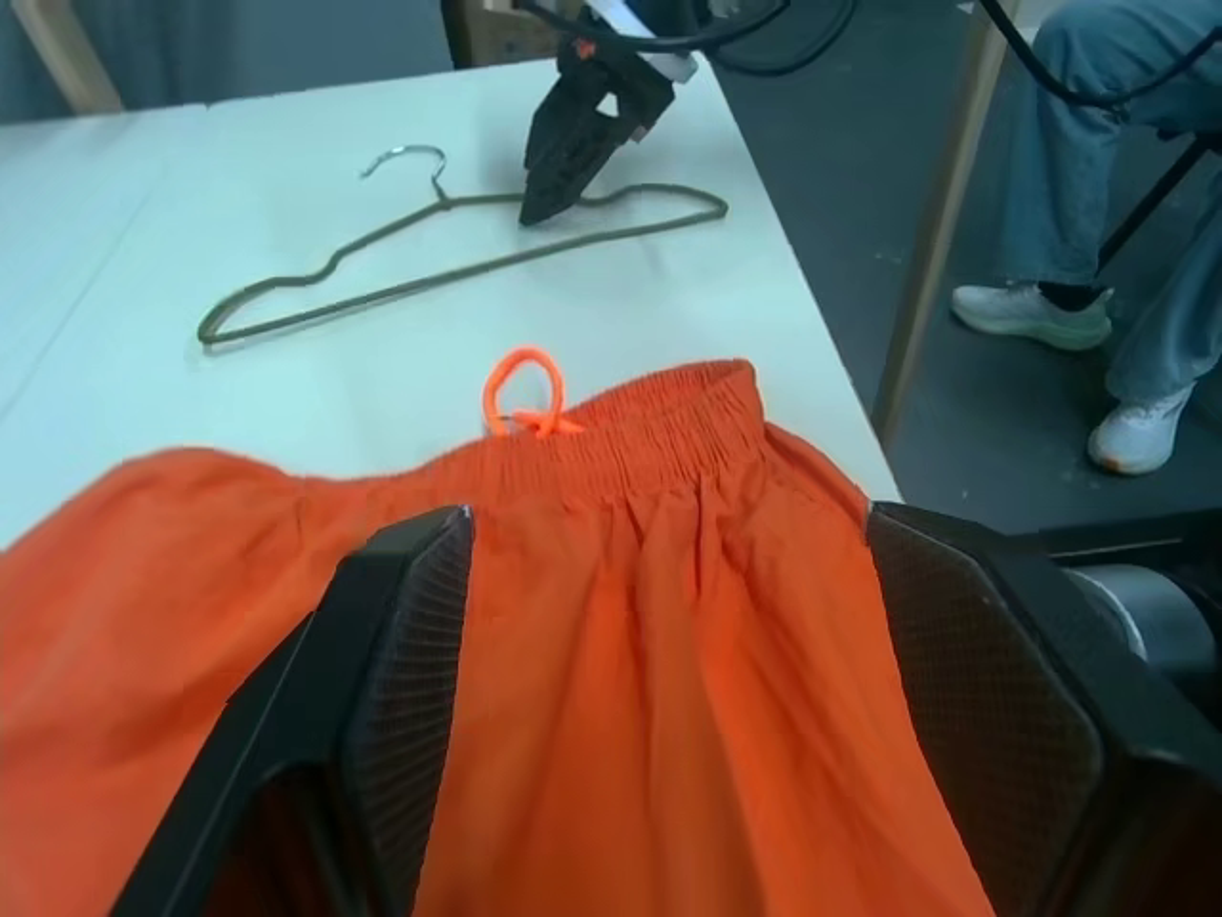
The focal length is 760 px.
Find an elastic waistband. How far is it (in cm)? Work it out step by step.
Position in the image: (676, 425)
Edges: (430, 493), (761, 403)
Size in pixels = √((761 − 430)² + (493 − 403)²) = 343 px
Physical size ≈ 10.6 cm
Distance from the camera = focal length × physical size ÷ size in pixels = 760 × 10.6 ÷ 343 = 23.5 cm
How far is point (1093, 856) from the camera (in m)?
0.061
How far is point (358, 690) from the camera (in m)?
0.064
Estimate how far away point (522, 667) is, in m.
0.190
